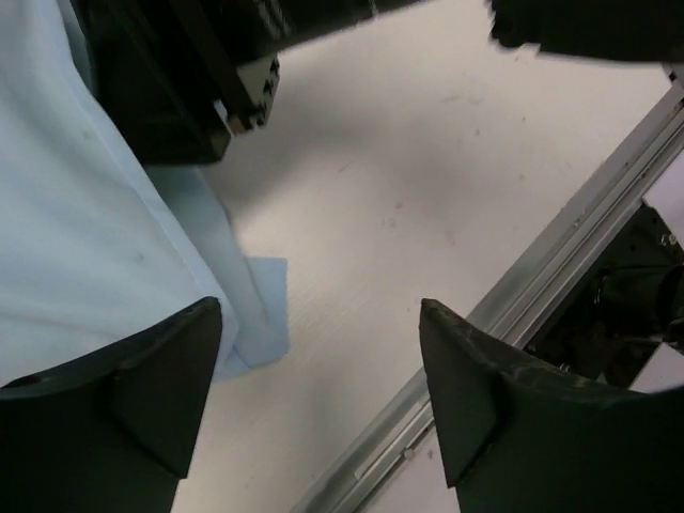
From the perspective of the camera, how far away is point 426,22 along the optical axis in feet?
1.127

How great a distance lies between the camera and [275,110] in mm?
300

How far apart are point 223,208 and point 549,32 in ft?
0.713

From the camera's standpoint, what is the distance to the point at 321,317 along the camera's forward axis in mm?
304

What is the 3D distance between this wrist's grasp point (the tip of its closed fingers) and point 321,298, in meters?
0.156

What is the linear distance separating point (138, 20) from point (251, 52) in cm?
4.1

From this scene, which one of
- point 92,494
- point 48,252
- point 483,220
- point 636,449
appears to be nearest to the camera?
point 636,449

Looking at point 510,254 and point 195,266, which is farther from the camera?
point 510,254

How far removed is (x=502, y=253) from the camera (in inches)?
14.03

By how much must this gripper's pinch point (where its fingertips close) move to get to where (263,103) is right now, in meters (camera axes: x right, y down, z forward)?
(-0.027, -0.082, 0.031)

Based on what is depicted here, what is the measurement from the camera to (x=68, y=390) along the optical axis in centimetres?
6.7

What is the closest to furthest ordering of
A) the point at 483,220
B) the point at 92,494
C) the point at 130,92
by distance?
1. the point at 92,494
2. the point at 130,92
3. the point at 483,220

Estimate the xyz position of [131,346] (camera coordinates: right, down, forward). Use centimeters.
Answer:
(-4.8, 2.1, 9.6)

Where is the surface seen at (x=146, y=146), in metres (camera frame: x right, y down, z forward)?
(-0.093, -0.052, 0.202)

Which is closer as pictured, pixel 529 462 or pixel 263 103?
pixel 529 462

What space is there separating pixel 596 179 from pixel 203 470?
412mm

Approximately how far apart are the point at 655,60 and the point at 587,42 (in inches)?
0.70

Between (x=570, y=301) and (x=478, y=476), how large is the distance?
13.05 inches

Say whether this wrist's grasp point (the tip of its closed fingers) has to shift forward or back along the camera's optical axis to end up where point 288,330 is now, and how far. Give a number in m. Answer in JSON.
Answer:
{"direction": "forward", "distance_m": 0.146}

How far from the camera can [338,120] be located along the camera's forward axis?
0.315m

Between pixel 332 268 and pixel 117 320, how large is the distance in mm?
146

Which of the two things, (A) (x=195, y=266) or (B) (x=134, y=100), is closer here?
(B) (x=134, y=100)

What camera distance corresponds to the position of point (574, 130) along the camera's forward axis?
38.9cm

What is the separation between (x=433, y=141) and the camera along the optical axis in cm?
34.0

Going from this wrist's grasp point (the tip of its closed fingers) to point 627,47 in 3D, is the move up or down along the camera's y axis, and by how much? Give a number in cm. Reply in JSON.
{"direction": "up", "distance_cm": 7.2}

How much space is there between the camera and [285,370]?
29.4cm

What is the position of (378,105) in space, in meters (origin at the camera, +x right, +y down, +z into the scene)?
(0.031, -0.116, 0.326)
